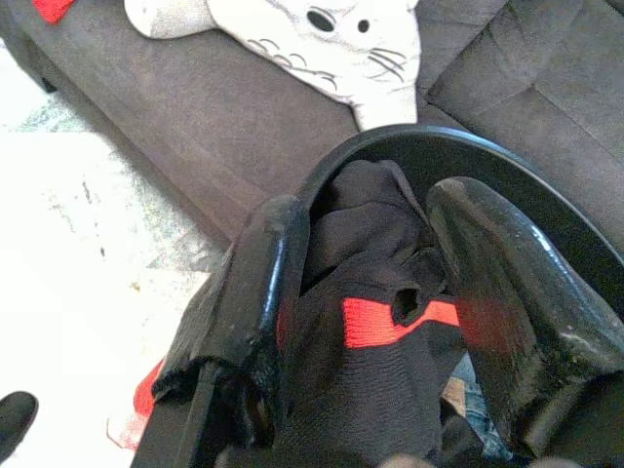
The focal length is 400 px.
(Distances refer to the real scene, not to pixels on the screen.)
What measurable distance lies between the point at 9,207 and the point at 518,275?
101.5cm

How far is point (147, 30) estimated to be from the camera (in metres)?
0.60

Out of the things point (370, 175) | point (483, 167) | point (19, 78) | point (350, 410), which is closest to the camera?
point (350, 410)

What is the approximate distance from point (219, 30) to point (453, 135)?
19.90 inches

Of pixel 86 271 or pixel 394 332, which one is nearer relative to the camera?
pixel 394 332

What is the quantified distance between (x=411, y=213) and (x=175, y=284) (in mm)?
726

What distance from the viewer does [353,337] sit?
0.13 metres

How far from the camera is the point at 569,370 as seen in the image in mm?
58

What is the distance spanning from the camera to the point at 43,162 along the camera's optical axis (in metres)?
0.89

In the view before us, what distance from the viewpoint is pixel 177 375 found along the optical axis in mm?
62

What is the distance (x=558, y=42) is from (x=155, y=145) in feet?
2.56

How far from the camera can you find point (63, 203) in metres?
0.86

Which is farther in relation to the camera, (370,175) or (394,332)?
(370,175)

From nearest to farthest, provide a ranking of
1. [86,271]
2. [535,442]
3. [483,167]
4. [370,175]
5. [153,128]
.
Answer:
1. [535,442]
2. [370,175]
3. [483,167]
4. [153,128]
5. [86,271]

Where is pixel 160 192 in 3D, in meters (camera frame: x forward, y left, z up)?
(0.954, 0.372, 0.090)

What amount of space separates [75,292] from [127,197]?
0.25 meters

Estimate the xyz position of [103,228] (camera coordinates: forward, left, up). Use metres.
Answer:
(0.865, 0.464, 0.001)

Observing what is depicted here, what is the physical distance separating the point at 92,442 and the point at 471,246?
2.635 ft

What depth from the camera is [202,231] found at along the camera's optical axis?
0.94 metres

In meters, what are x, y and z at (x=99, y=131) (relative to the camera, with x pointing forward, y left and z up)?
(0.970, 0.531, 0.245)

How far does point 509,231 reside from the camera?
72 mm

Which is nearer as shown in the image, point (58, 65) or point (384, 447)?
point (384, 447)

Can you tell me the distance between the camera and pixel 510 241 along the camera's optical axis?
70 mm
